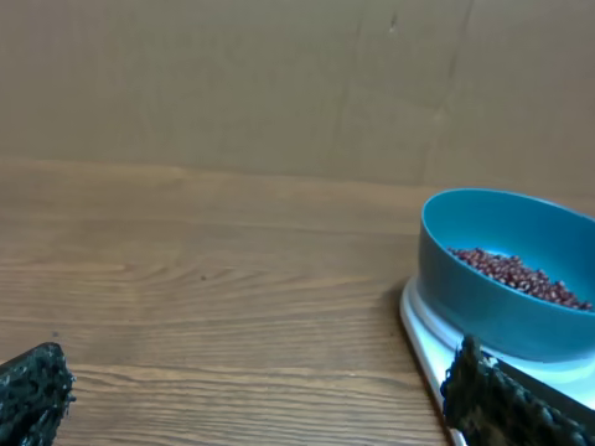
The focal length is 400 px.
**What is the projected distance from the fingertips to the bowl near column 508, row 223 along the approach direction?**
266 millimetres

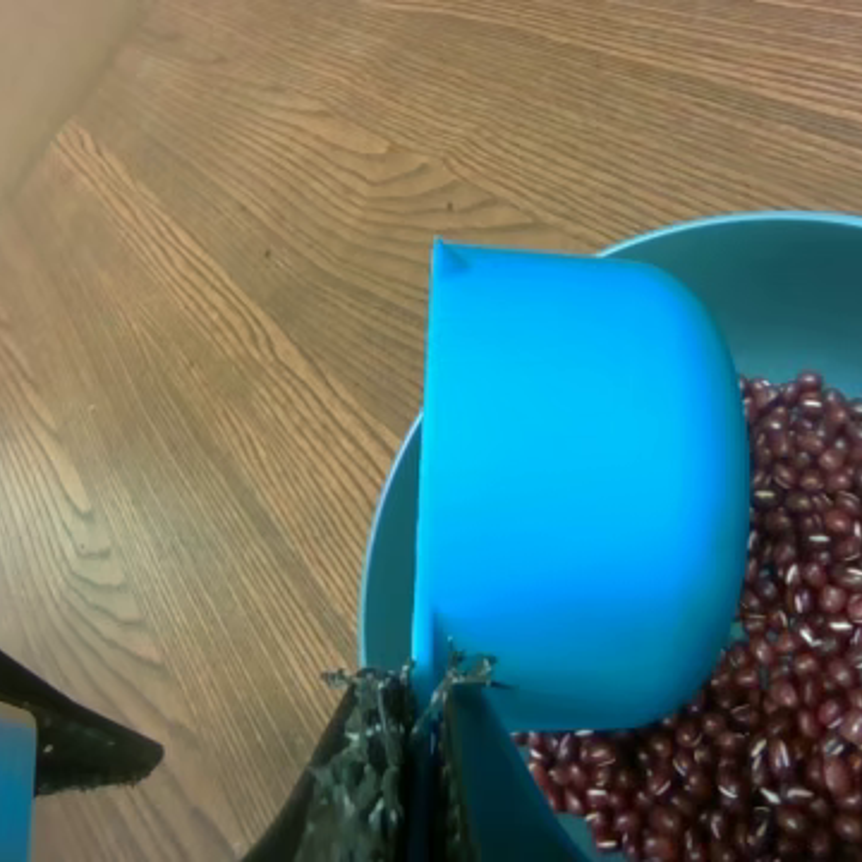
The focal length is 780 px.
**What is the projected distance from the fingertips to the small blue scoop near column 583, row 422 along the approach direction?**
21 millimetres

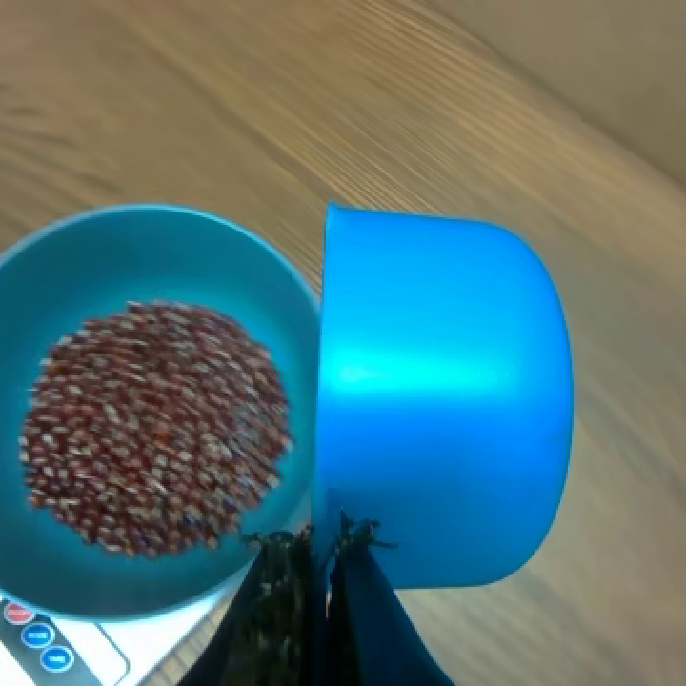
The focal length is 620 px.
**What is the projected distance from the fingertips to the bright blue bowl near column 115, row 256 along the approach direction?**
205 millimetres

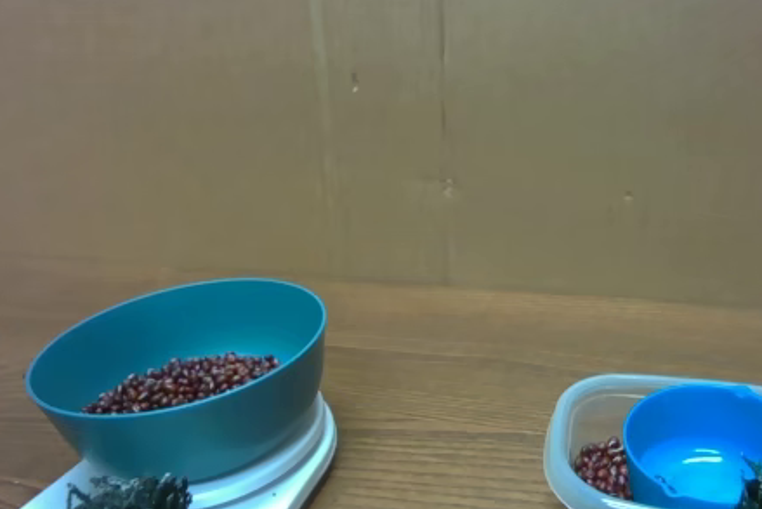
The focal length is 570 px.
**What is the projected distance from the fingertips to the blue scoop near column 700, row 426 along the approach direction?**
196 millimetres

